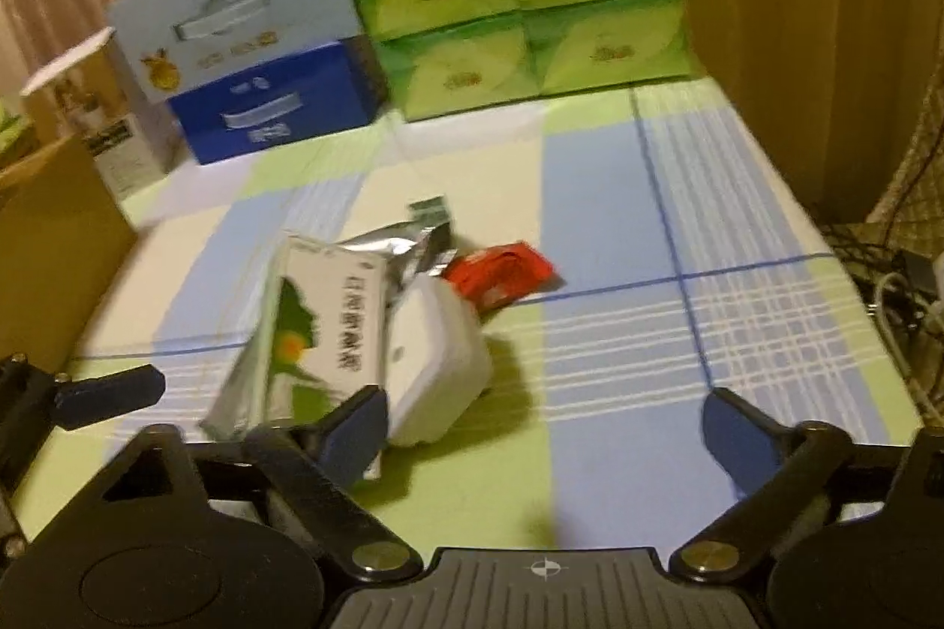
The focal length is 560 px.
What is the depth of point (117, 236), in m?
0.427
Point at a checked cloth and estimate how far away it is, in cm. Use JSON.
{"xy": [622, 207], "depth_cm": 35.3}
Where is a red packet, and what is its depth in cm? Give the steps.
Pixel: (502, 275)
Edge pixels: (486, 248), (512, 304)
Span in the image = sqrt((512 - 486)**2 + (304 - 248)**2) = 62 px
Physical span ~ 3.4 cm
Depth = focal length * physical span / span in the image = 560 * 3.4 / 62 = 30.7 cm
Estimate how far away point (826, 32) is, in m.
0.663
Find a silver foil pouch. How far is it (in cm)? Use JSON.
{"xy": [397, 252], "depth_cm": 29.3}
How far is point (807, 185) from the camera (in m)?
0.831
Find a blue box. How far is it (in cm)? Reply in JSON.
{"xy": [247, 64], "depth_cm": 46.7}
